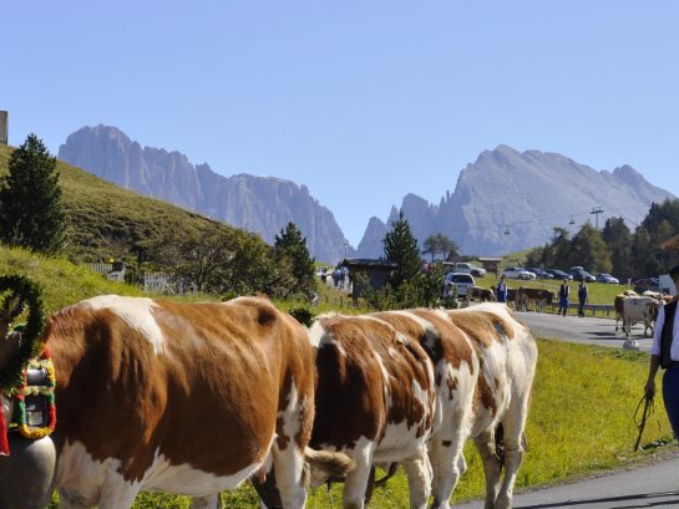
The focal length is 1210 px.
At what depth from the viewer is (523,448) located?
12217mm

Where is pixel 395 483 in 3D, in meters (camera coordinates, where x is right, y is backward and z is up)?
(0.74, -16.08, -3.03)

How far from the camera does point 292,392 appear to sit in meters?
8.46

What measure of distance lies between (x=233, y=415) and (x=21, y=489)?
1.55 m

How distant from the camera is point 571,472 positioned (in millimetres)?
17124

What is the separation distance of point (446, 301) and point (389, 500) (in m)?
41.4

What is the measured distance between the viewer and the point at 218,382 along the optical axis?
25.0ft

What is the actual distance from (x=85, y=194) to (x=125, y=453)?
72.4m

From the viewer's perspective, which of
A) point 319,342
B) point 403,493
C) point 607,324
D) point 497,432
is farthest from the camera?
point 607,324

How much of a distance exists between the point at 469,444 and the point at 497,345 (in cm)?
932

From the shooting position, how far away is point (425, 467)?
9.92m

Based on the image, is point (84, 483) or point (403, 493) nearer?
point (84, 483)

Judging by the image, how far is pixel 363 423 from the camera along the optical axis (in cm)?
905

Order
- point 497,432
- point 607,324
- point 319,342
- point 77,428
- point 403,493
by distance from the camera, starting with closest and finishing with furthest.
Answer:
point 77,428
point 319,342
point 497,432
point 403,493
point 607,324

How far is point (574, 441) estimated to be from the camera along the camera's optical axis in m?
21.4

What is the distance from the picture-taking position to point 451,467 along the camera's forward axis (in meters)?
10.3

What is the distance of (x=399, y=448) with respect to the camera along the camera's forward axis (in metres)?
9.64

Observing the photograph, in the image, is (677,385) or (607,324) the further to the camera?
(607,324)

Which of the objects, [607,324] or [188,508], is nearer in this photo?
[188,508]

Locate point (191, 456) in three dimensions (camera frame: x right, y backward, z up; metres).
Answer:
(-0.92, -7.47, -1.25)

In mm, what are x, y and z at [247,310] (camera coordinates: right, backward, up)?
(-647, -8459, -393)

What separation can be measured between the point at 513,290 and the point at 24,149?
41444 mm

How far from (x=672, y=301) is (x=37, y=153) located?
35.6m
